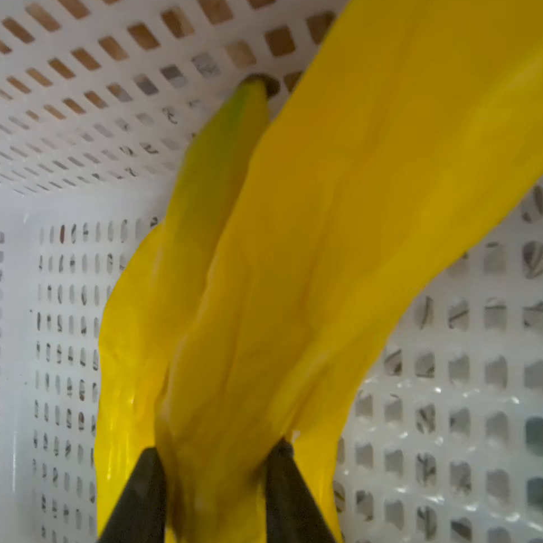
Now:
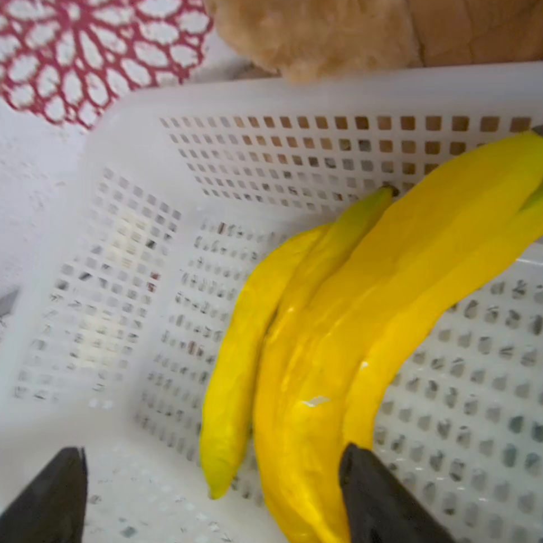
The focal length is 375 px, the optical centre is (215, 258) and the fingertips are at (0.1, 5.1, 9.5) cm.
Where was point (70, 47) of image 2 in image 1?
out of view
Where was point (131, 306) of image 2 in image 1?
out of view
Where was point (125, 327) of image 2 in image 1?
out of view
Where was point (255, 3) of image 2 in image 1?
out of view
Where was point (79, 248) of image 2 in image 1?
out of view
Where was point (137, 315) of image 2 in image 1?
out of view
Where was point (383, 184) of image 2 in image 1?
[244, 83]
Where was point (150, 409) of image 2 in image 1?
[44, 513]
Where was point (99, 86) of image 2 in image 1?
out of view
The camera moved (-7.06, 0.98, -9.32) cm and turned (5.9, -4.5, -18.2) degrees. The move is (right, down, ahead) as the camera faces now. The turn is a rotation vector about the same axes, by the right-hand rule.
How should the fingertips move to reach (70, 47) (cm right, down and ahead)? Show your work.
Match in image 1: out of view, so can't triangulate
Estimated depth ≈ 24.5 cm
Right of the camera ≈ -9.5 cm
Down from the camera ≈ -12.9 cm
From the fingertips = (right, down, depth) − fingertips = (-9.5, -12.9, 24.5) − (0.1, 5.1, 9.5) = (-9.6, -18.0, 15.0) cm
Would the fingertips close on that exact spot? no
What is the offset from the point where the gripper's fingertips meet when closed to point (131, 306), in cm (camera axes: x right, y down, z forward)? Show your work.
Match in image 1: out of view, so can't triangulate
Estimated depth ≈ 31.1 cm
Right of the camera ≈ -7.0 cm
Down from the camera ≈ 3.7 cm
From the fingertips = (right, down, depth) − fingertips = (-7.0, 3.7, 31.1) − (0.1, 5.1, 9.5) = (-7.1, -1.4, 21.6) cm
Would the fingertips close on that exact spot? no
